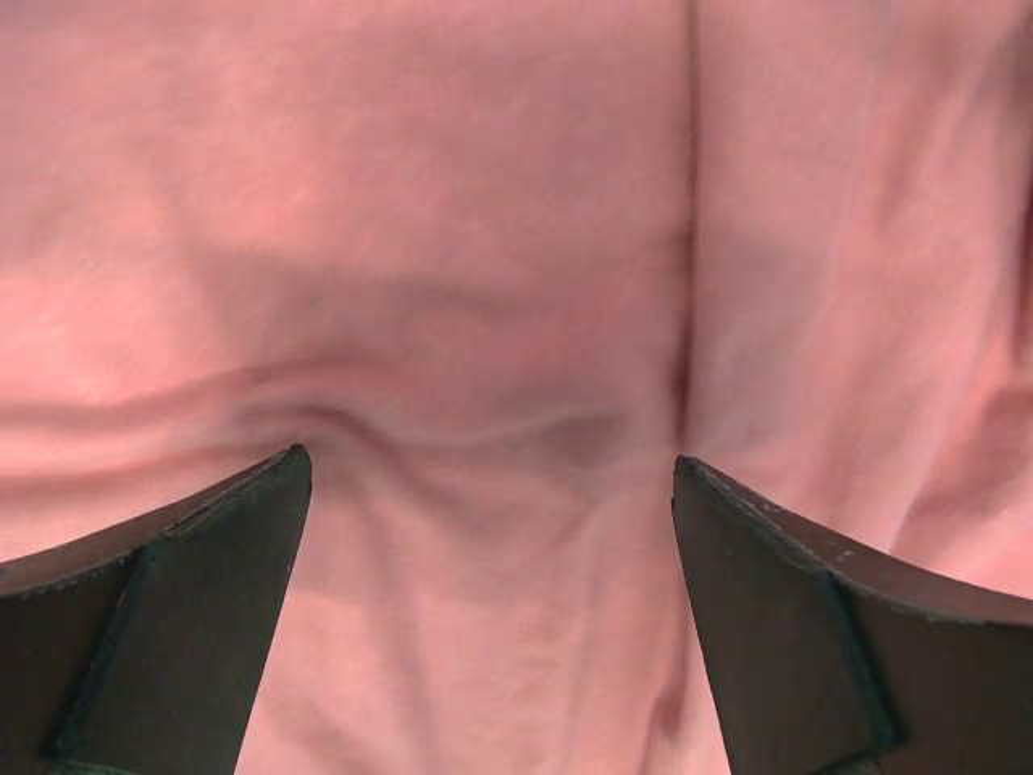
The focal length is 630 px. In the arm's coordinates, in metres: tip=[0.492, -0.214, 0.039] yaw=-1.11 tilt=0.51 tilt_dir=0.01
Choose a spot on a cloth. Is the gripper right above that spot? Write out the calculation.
Cloth: at (504, 254)
Where the gripper would land: (476, 432)
Error right in the image ≈ 0.007 m
Error up in the image ≈ 0.047 m
Image right, in the arm's axes = (cos(yaw), sin(yaw)) = (cos(-1.11), sin(-1.11)) = (0.445, -0.896)
Image up, in the arm's axes = (-sin(yaw), cos(yaw)) = (0.896, 0.445)
Move = error right × image right + error up × image up = 0.007 × (0.445, -0.896) + 0.047 × (0.896, 0.445) = (0.045, 0.015) m
New position = tip + move = (0.492, -0.214) + (0.045, 0.015) = (0.537, -0.199) m
Length of the move = √(0.045² + 0.015²) = 0.047 m
Lined up (within 0.02 m)? 0.047 ≥ 0.02, so no
